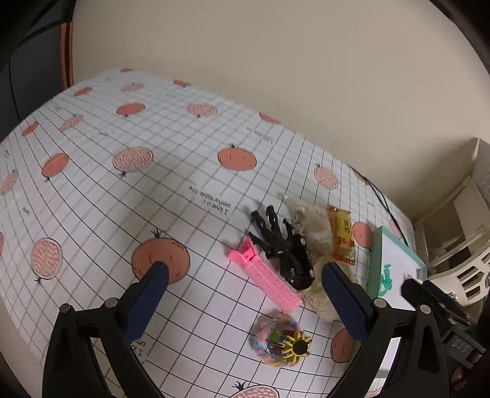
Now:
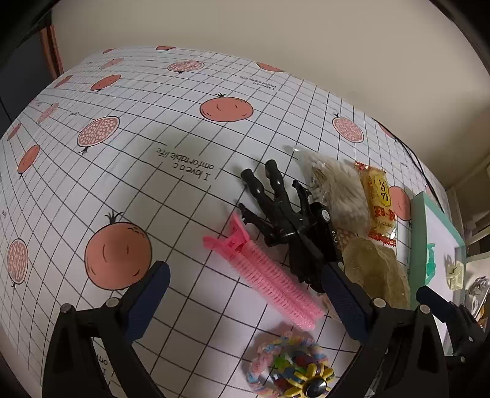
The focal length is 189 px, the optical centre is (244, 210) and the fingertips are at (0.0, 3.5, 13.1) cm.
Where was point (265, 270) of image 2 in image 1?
[267, 272]
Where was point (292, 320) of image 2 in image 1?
[282, 304]
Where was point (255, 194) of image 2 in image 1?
[259, 226]
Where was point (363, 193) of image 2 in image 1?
[330, 228]
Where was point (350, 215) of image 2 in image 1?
[319, 242]
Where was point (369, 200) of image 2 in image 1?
[334, 233]
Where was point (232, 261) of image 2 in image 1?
[245, 267]
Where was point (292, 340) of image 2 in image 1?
[282, 319]
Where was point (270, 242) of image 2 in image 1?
[268, 256]
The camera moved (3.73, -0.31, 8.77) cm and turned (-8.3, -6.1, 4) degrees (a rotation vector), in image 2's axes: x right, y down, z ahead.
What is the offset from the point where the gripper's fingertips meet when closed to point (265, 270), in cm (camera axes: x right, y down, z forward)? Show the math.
In image 1: (267, 272)
Lens distortion: small
Corrected for the turn = (267, 272) rotated by (8.3, 6.1, -4) degrees = (290, 241)
Shift in y = 241 − 270 = -29 px
Pixels from centre = 241 − 210 = 31 px
Depth = (focal length × move down − pixels from centre × move ahead) / shift = (189 × (-0.31) − 31 × 8.77) / (-29) = (-58.59 − 271.87) / (-29) = -330.46 / (-29) = 11.4 cm
Right of the camera ≈ 1.3 cm
Down from the camera ≈ 3.8 cm
Offset = (right, down, depth) − fingertips = (1.3, 3.8, 11.4) − (0.0, 3.5, 13.1) = (1.3, 0.3, -1.7) cm
Between the fingers? yes
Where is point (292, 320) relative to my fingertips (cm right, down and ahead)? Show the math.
In image 1: (282, 304)
Lens distortion: significant, but it mostly cancels in the depth
Corrected for the turn = (282, 304) rotated by (8.3, 6.1, -4) degrees = (306, 271)
Shift in y = 271 − 320 = -49 px
Pixels from centre = 271 − 210 = 61 px
Depth = (focal length × move down − pixels from centre × move ahead) / shift = (189 × (-0.31) − 61 × 8.77) / (-49) = (-58.59 − 534.97) / (-49) = -593.56 / (-49) = 12.1 cm
Right of the camera ≈ 3.6 cm
Down from the camera ≈ 8.3 cm
Offset = (right, down, depth) − fingertips = (3.6, 8.3, 12.1) − (0.0, 3.5, 13.1) = (3.6, 4.8, -1.0) cm
Between the fingers? no
